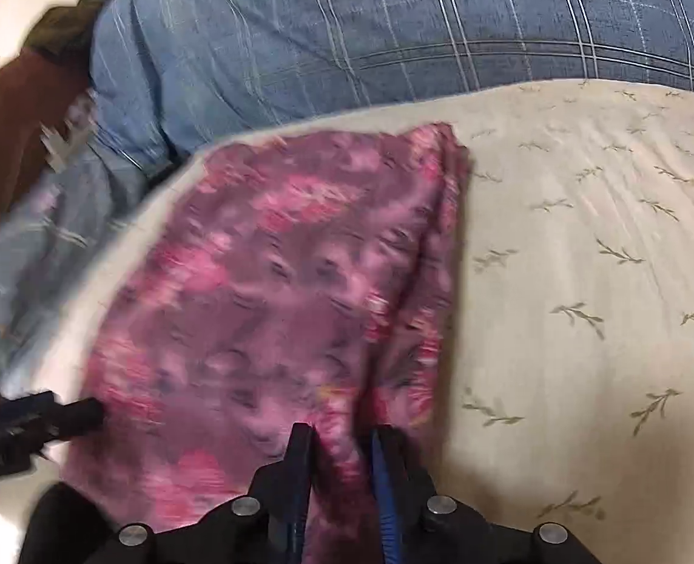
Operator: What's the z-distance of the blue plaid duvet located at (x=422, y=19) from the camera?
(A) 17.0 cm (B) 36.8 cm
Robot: B
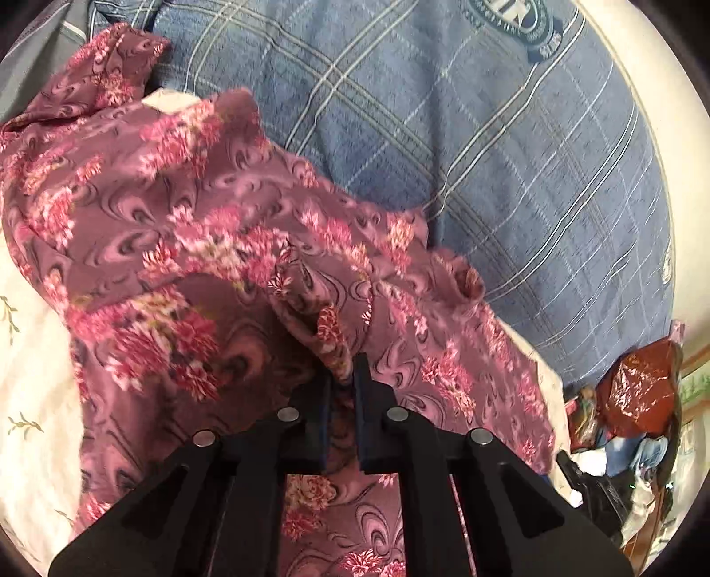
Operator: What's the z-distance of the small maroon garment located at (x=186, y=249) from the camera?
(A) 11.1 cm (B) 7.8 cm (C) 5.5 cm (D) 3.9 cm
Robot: A
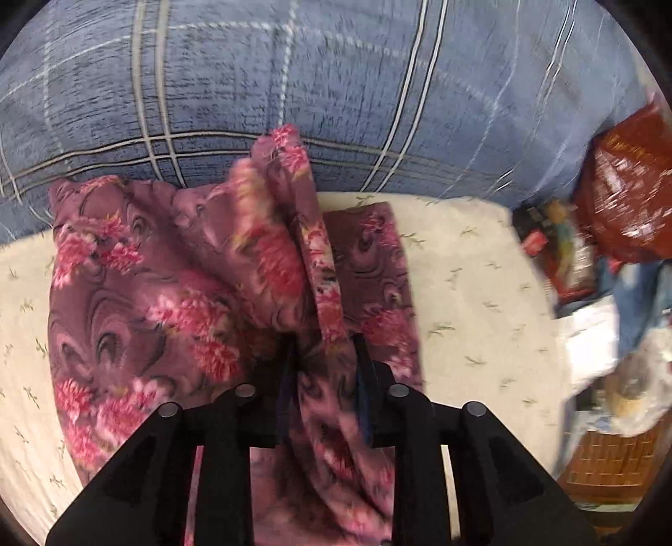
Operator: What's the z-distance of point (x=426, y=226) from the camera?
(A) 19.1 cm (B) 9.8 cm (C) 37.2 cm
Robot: A
